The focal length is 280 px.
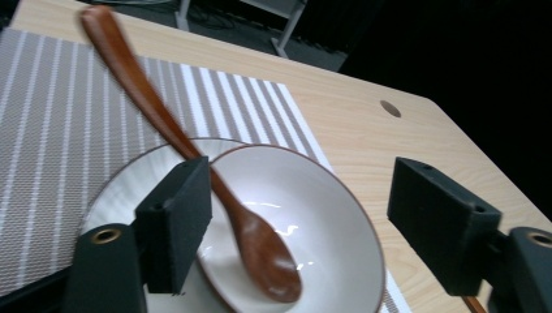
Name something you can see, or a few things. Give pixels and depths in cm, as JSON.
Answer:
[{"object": "bowl", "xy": [326, 215], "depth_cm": 19.7}, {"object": "spoon", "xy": [253, 240], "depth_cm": 16.4}]

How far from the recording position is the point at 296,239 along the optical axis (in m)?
0.202

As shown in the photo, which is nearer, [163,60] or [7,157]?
[7,157]

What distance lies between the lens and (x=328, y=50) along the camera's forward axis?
2.733m

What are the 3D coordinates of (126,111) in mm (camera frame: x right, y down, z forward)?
(-133, -40, 250)

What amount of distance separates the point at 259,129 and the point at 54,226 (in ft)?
0.666

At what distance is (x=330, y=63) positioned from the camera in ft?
8.283

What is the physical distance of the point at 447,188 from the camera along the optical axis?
75 mm

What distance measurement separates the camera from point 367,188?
33.8 cm

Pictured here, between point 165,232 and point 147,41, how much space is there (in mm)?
340

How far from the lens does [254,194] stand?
0.642 ft

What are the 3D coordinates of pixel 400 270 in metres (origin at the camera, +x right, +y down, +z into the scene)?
(0.120, 0.110, 0.272)

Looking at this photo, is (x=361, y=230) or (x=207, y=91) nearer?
(x=361, y=230)

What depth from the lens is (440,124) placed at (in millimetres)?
621

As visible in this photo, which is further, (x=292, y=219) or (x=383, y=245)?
(x=383, y=245)

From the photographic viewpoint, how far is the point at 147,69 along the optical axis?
0.302 m

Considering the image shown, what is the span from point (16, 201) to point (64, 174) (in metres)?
0.030

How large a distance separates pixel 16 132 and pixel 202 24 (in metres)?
1.980
